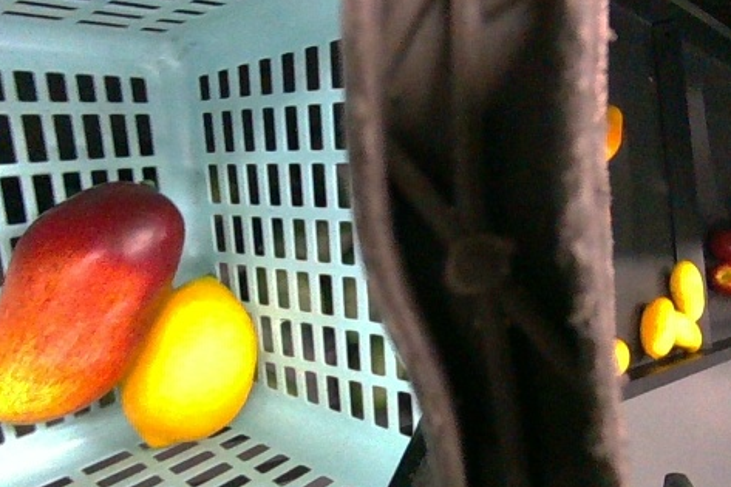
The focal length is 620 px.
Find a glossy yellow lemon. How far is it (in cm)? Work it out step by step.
Pixel: (189, 362)
Opposite edges: (155, 447), (234, 295)
Size in the image = sqrt((234 - 155)^2 + (447 - 295)^2) = 171 px
Actual size: about 8.6 cm
Distance = focal length * actual size / size in the image = 620 * 8.6 / 171 = 31.2 cm
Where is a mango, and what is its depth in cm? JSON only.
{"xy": [74, 305], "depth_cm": 24.1}
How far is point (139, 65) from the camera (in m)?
0.308
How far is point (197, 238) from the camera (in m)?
0.332
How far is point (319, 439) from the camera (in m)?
0.312
